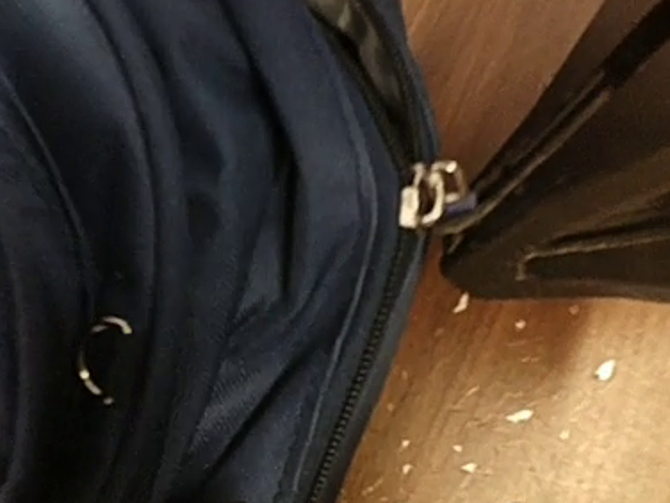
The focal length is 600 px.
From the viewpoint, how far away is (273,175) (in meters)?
0.117

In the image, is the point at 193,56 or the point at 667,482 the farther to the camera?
the point at 667,482

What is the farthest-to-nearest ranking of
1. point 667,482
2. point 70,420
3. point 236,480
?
point 667,482 → point 236,480 → point 70,420

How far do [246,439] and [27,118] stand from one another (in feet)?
0.236

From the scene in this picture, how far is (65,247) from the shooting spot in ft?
0.305

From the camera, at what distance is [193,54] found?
0.361 feet

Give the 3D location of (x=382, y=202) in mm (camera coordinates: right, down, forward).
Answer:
(9, -9, 115)

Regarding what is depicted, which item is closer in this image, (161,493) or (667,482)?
(161,493)

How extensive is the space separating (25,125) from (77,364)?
0.136 feet

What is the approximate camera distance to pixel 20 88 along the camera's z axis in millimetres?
93

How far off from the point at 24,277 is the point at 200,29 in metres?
0.059

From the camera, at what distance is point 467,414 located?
180 millimetres

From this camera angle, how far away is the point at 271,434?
0.114 m

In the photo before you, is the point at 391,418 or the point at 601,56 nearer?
the point at 601,56

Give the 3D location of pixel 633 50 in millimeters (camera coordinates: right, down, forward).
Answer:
(50, -33, 88)

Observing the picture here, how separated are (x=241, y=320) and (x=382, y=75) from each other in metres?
0.058

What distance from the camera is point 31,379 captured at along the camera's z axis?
0.083m

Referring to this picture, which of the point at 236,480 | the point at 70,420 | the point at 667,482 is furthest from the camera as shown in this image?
the point at 667,482

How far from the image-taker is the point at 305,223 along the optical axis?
0.112 meters

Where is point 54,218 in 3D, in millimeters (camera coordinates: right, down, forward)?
(-47, -5, 92)

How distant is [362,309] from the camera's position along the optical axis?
116 millimetres

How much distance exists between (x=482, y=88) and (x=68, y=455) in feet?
0.589

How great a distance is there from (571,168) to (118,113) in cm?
7.6
